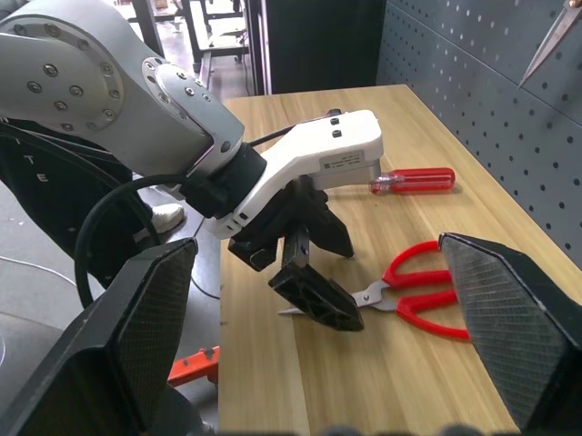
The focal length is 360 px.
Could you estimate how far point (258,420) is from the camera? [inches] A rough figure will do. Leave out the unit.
8
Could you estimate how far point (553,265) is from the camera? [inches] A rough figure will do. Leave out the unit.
11
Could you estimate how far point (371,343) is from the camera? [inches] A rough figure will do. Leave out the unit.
10
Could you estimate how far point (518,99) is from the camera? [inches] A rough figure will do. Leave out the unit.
13
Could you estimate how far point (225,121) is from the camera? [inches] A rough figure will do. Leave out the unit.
9
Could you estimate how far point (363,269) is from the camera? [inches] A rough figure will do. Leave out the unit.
11
